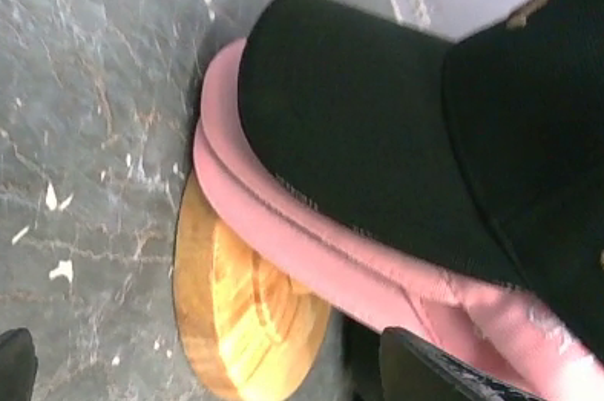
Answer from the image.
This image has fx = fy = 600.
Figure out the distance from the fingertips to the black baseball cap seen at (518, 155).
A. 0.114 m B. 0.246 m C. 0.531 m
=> A
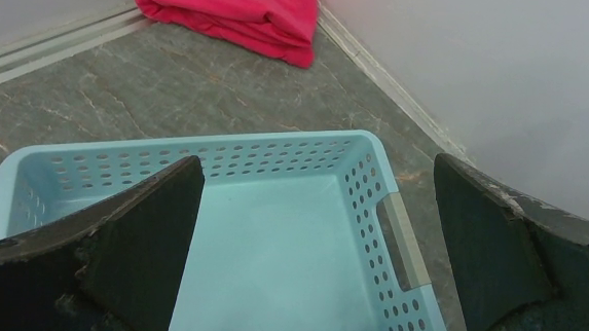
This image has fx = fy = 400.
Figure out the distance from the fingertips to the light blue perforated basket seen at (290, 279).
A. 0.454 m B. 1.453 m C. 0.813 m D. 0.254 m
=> D
